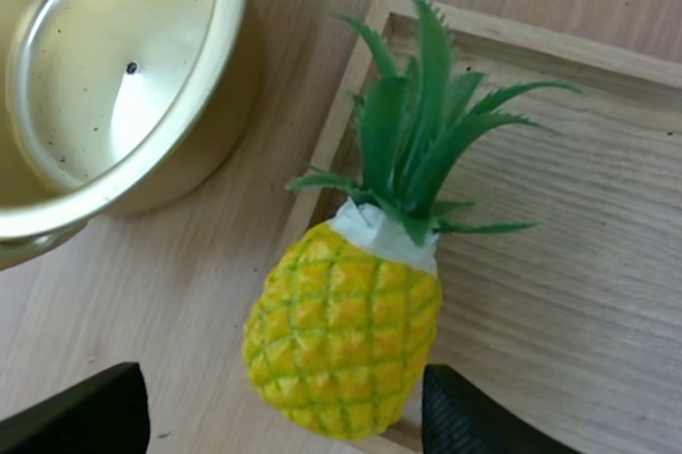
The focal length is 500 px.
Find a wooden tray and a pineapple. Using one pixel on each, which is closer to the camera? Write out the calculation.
Wooden tray: at (599, 319), depth: about 17.5 cm
Pineapple: at (341, 328), depth: about 13.7 cm
Compare the depths: 13.7 < 17.5
Closer to the camera: pineapple
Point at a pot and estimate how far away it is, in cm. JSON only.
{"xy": [94, 67], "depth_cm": 23.3}
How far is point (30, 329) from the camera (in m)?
0.234
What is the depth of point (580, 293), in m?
0.177
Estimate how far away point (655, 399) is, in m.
0.169
